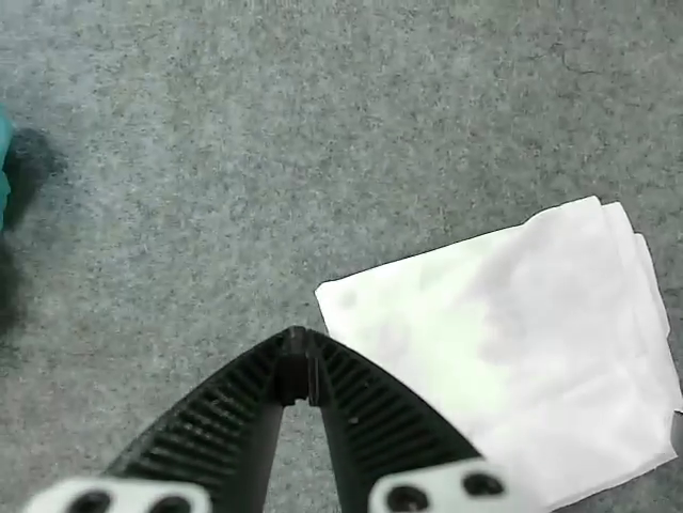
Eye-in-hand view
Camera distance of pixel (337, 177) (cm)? Estimated at 27.5 cm.
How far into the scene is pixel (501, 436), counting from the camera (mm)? 271 mm.
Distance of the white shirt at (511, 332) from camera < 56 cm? Yes.
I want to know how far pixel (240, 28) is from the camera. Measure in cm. 27.7 cm from the camera.
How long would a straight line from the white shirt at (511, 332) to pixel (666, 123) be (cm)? Just about 14.9 cm.
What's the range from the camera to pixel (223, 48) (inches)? Approximately 10.9 in.
